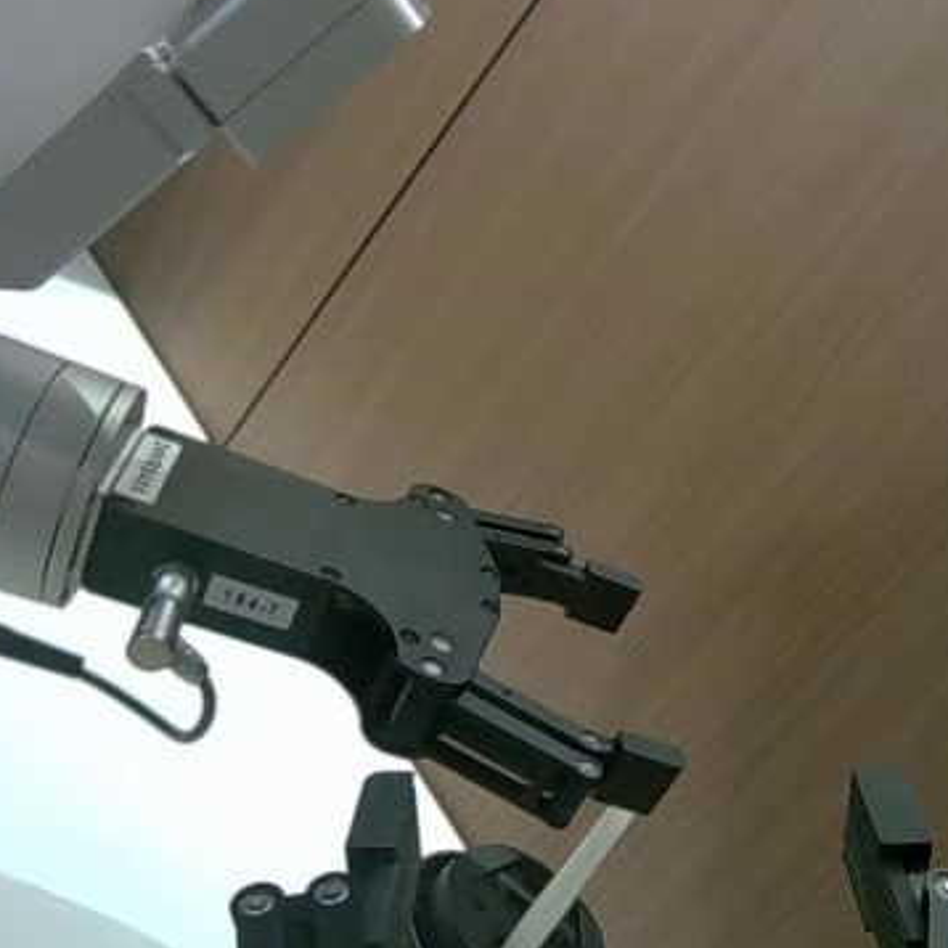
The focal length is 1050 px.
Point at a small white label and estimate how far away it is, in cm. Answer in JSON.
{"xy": [274, 610], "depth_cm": 24.7}
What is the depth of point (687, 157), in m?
0.577
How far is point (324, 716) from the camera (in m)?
0.595
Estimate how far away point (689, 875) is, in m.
0.514
